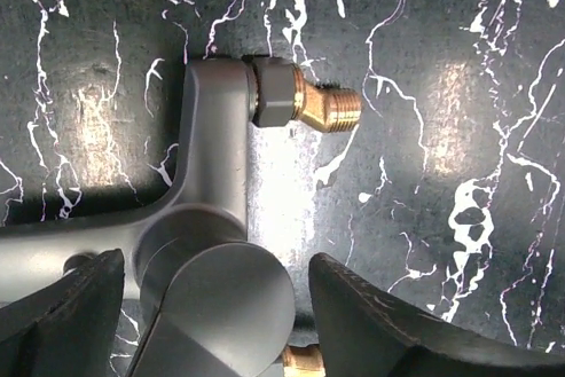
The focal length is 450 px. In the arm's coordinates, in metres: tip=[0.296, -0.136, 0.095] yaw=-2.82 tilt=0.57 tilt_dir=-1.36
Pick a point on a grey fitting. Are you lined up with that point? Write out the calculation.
Grey fitting: at (274, 71)
Spot straight below the gripper: (215, 259)
Error right in the picture ≈ 0.027 m
Error up in the picture ≈ 0.059 m
Picture right, in the arm's axes = (cos(yaw), sin(yaw)) = (cos(-2.82), sin(-2.82)) = (-0.949, -0.316)
Picture up, in the arm's axes = (-sin(yaw), cos(yaw)) = (0.316, -0.949)
Move = error right * picture right + error up * picture up = 0.027 * (-0.949, -0.316) + 0.059 * (0.316, -0.949) = (-0.007, -0.065) m
Target = tip + move = (0.296, -0.136) + (-0.007, -0.065) = (0.289, -0.201) m
Distance to move = sqrt((-0.007)^2 + (-0.065)^2) = 0.065 m
Lined up (within 0.02 m)? 0.065 >= 0.02, so no
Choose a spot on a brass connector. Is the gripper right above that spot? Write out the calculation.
Brass connector: at (330, 110)
Spot straight below the gripper: (215, 259)
Error right in the picture ≈ 0.053 m
Error up in the picture ≈ 0.043 m
Picture right, in the arm's axes = (cos(yaw), sin(yaw)) = (cos(-2.82), sin(-2.82)) = (-0.949, -0.316)
Picture up, in the arm's axes = (-sin(yaw), cos(yaw)) = (0.316, -0.949)
Move = error right * picture right + error up * picture up = 0.053 * (-0.949, -0.316) + 0.043 * (0.316, -0.949) = (-0.037, -0.058) m
Target = tip + move = (0.296, -0.136) + (-0.037, -0.058) = (0.259, -0.194) m
Distance to move = sqrt((-0.037)^2 + (-0.058)^2) = 0.069 m
Lined up (within 0.02 m)? 0.069 >= 0.02, so no
